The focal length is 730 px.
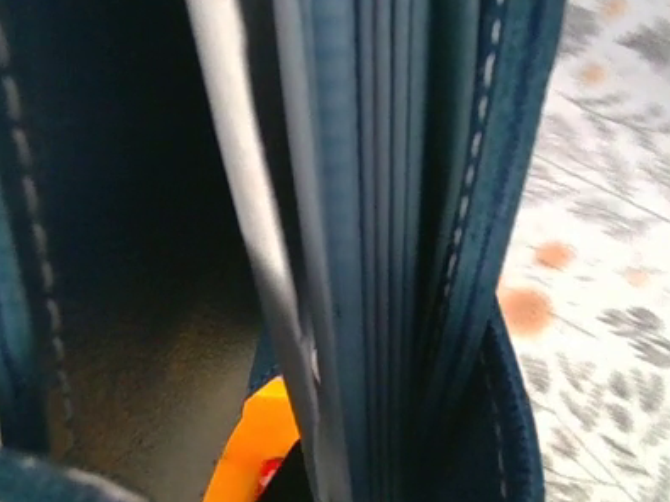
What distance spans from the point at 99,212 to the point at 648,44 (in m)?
0.47

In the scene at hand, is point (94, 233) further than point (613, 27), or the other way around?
point (613, 27)

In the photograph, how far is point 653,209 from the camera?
407mm

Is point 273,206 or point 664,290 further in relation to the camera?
point 664,290

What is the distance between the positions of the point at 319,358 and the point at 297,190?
0.02 m

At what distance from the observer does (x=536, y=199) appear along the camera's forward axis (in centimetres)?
44.2

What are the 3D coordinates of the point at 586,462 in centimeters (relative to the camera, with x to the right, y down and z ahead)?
(12.7, 10.6, 36.5)

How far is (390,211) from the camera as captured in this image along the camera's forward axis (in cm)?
6.6

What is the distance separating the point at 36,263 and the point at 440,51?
0.04m

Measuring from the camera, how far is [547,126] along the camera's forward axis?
1.516 feet

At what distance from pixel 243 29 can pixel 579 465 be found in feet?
1.18

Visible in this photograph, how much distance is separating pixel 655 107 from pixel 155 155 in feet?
1.42

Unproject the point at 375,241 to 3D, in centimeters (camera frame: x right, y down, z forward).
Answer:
(0.4, -0.1, 6.7)

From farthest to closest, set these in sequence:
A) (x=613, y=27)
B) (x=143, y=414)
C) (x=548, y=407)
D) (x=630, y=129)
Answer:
(x=613, y=27) → (x=630, y=129) → (x=548, y=407) → (x=143, y=414)

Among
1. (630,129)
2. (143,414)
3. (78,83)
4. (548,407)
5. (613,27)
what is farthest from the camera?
(613,27)

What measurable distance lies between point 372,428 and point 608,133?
0.41 metres

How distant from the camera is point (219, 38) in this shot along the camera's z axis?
56mm

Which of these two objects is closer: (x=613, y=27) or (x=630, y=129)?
(x=630, y=129)

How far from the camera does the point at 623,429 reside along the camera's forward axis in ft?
1.19

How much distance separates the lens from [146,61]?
0.06 metres

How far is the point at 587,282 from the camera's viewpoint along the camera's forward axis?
0.41 metres

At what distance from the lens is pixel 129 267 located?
0.07 meters

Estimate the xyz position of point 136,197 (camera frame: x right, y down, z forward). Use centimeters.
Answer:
(-1.8, -0.5, 6.7)
